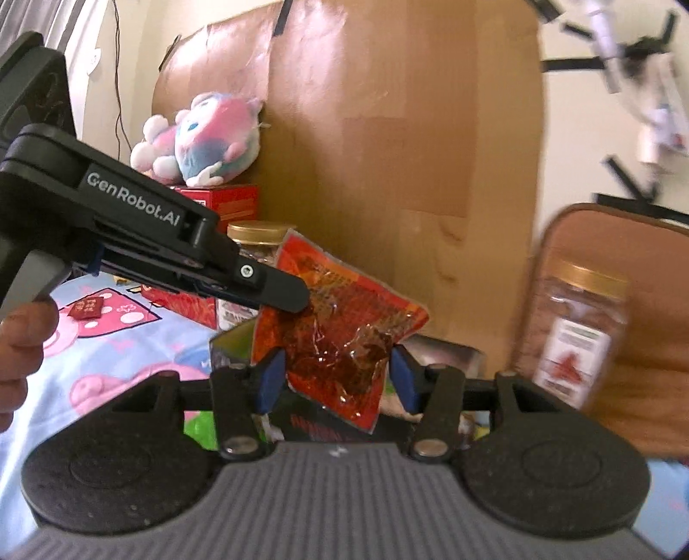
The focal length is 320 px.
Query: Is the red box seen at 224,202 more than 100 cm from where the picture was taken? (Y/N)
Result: N
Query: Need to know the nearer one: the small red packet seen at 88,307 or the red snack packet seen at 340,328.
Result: The red snack packet, by the look of it.
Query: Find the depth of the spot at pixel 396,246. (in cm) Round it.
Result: Roughly 42 cm from the viewpoint.
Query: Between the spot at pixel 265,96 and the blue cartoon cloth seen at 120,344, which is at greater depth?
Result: Farther: the spot at pixel 265,96
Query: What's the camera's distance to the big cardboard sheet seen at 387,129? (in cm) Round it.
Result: Roughly 39 cm.
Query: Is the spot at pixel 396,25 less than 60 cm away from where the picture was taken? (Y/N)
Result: Y
